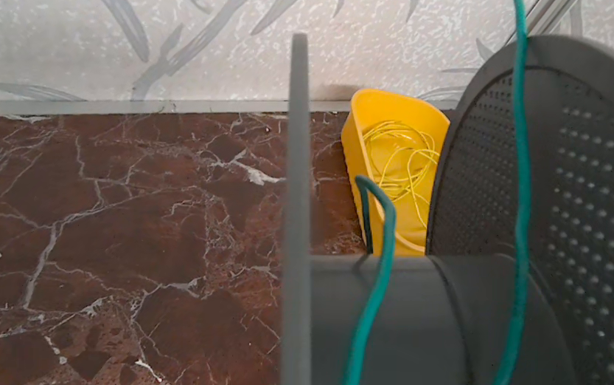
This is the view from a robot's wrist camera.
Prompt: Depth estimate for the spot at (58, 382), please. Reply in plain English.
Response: The distance from the camera to the spot at (58, 382) is 41.3 centimetres.

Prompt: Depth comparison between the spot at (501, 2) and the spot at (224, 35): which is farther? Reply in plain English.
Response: Of the pair the spot at (501, 2) and the spot at (224, 35), the one farther out is the spot at (501, 2).

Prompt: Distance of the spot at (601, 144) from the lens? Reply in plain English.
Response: In this image, the depth of the spot at (601, 144) is roughly 10.1 centimetres.

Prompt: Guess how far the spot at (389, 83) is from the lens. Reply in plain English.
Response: The spot at (389, 83) appears at a camera distance of 81.5 centimetres.

